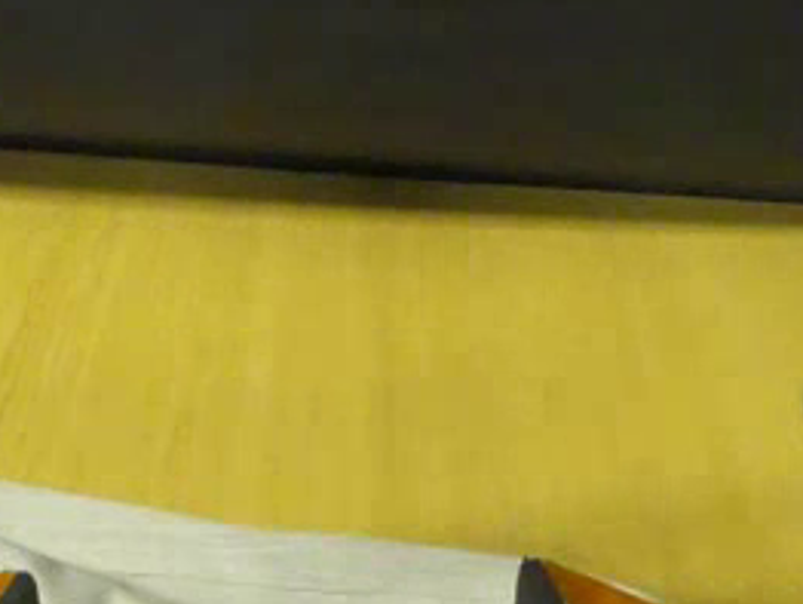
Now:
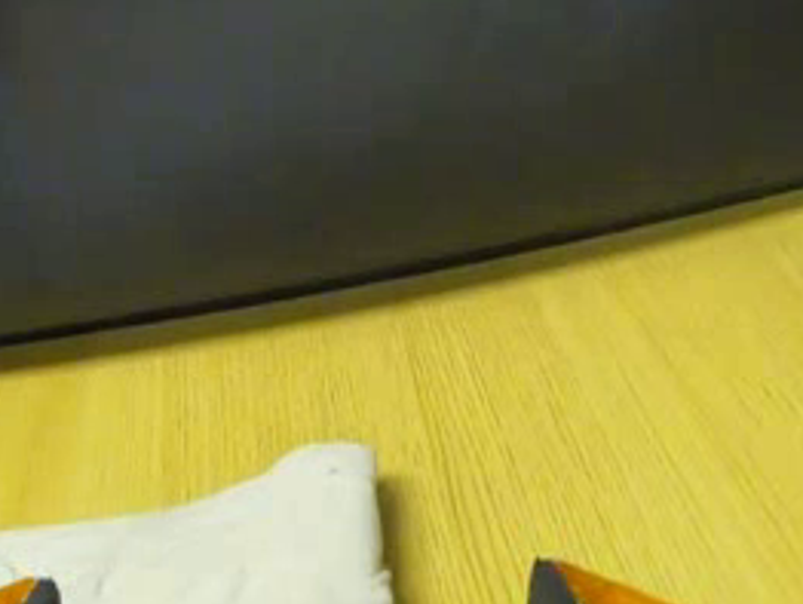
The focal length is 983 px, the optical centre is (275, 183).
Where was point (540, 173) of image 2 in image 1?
[299, 62]
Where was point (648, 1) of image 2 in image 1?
out of view
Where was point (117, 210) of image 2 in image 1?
out of view
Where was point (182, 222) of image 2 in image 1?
out of view
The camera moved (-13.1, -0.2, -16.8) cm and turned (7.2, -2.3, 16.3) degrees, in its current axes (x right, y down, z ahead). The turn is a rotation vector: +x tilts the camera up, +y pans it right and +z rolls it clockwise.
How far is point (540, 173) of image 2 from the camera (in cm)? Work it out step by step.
In image 1: (299, 62)
Lens distortion: too large to triangulate
Estimated depth ≈ 52.7 cm
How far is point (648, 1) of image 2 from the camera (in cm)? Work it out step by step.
In image 1: out of view, so can't triangulate
Estimated depth ≈ 48.2 cm
